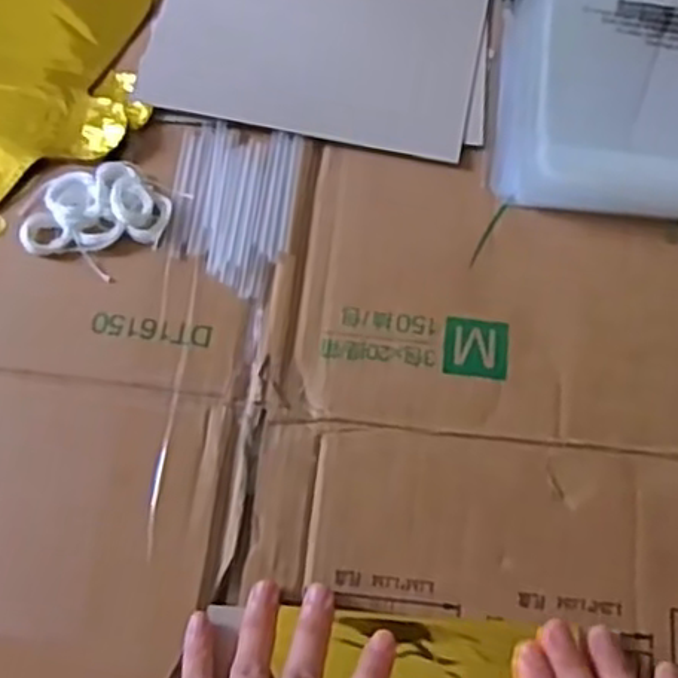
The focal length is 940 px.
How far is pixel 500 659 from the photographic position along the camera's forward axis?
0.436 meters

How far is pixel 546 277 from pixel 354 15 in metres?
0.216

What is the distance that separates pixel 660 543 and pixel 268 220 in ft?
0.875

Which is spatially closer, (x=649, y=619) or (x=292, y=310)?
(x=649, y=619)

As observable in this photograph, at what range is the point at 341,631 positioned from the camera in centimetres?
47.7

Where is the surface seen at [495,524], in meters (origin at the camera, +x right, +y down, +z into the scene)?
(0.077, 0.091, 0.459)

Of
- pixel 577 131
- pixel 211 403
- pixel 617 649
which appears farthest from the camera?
pixel 577 131

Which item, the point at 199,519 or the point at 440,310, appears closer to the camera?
the point at 199,519

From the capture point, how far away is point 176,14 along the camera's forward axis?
59.0cm

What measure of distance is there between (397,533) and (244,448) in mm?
88

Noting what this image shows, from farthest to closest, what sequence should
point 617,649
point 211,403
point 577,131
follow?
1. point 577,131
2. point 211,403
3. point 617,649

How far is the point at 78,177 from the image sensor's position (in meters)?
0.530

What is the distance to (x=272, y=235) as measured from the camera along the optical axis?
52.4cm

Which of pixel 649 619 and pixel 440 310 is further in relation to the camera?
pixel 440 310

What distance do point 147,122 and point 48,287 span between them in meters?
0.119

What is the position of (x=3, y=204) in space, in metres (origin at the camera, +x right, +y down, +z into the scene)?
(-0.190, -0.076, 0.530)

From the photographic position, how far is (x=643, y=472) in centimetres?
47.2

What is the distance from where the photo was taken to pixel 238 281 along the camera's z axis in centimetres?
51.2

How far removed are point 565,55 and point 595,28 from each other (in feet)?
0.090

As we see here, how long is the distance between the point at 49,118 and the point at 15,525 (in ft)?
0.797

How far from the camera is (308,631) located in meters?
0.427

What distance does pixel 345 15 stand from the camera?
0.600 metres

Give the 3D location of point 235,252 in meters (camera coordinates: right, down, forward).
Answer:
(-0.057, -0.048, 0.518)
